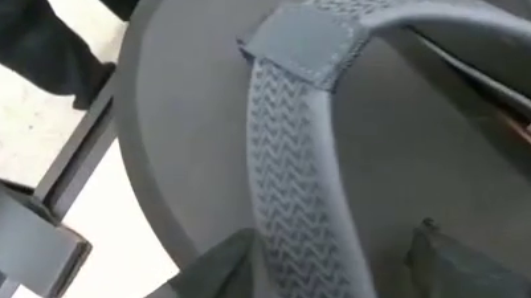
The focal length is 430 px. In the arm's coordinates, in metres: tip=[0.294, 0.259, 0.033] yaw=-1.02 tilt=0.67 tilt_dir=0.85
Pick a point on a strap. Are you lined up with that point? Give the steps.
Strap: at (289, 196)
Spot straight below the gripper: (331, 245)
Offset right in the picture: about -0.006 m
Offset up in the picture: about 0.009 m
Picture right, in the arm's axes = (cos(yaw), sin(yaw)) = (cos(-1.02), sin(-1.02)) = (0.523, -0.852)
Picture up, in the arm's axes = (-sin(yaw), cos(yaw)) = (0.852, 0.523)
Move = offset right * picture right + offset up * picture up = -0.006 * (0.523, -0.852) + 0.009 * (0.852, 0.523) = (0.005, 0.010) m
Goal = tip + move = (0.294, 0.259) + (0.005, 0.010) = (0.299, 0.269) m
Distance to move = sqrt(0.005^2 + 0.010^2) = 0.011 m
Lined up (within 0.02 m)? 0.011 < 0.02, so yes
